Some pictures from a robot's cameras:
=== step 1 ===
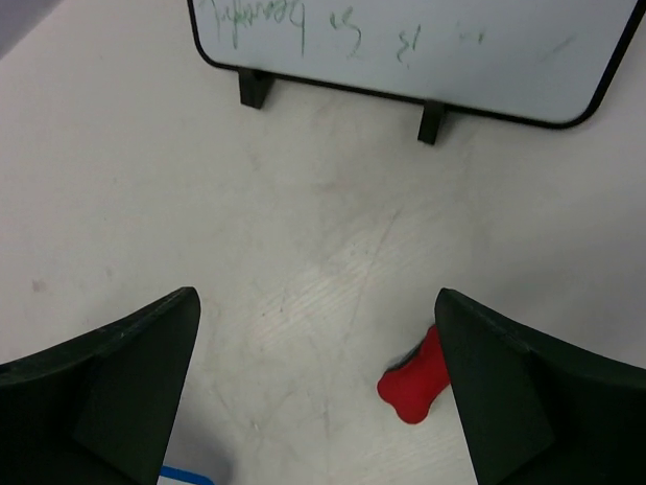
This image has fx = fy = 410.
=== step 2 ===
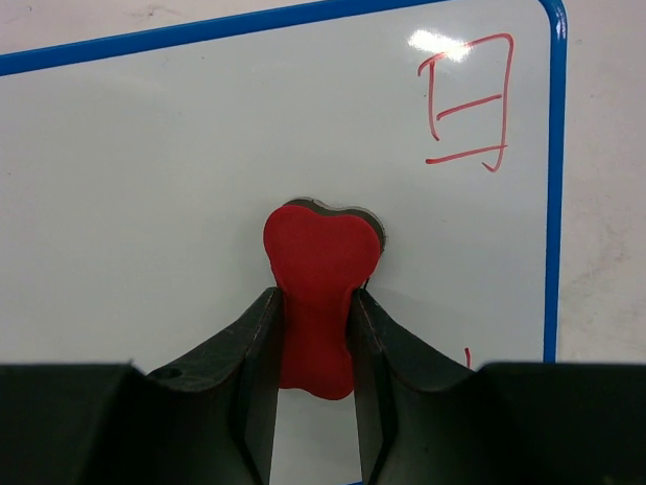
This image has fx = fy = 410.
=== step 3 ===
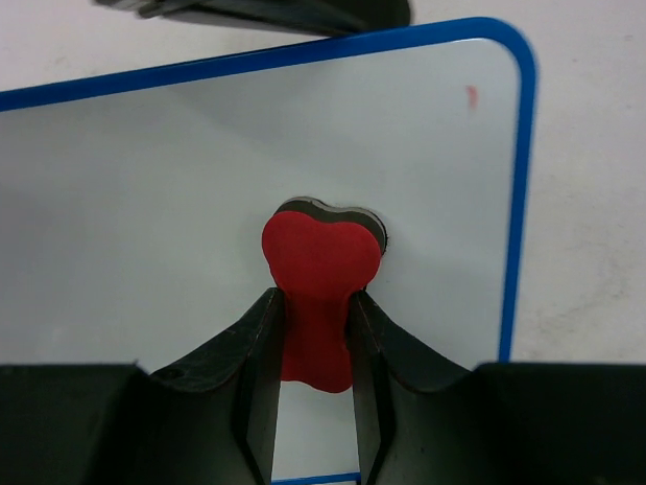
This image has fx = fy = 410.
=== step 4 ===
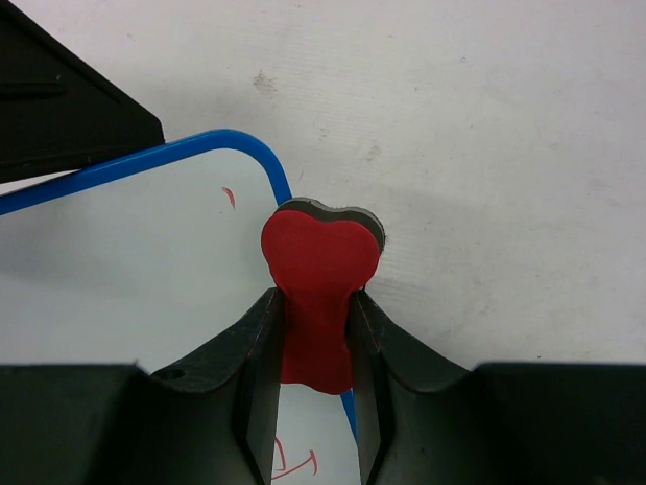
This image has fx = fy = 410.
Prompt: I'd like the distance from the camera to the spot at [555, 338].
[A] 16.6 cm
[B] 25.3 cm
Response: B

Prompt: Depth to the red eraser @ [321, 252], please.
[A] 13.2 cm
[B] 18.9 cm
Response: A

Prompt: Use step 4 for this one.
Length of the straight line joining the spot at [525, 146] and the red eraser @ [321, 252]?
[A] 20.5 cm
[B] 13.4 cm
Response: A

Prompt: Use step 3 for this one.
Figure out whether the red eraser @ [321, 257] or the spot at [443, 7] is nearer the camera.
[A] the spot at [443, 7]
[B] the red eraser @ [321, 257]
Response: B

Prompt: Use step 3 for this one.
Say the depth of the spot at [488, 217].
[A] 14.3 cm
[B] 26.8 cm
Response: A

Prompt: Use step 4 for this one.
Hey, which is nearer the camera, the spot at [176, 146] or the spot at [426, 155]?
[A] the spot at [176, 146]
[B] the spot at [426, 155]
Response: A

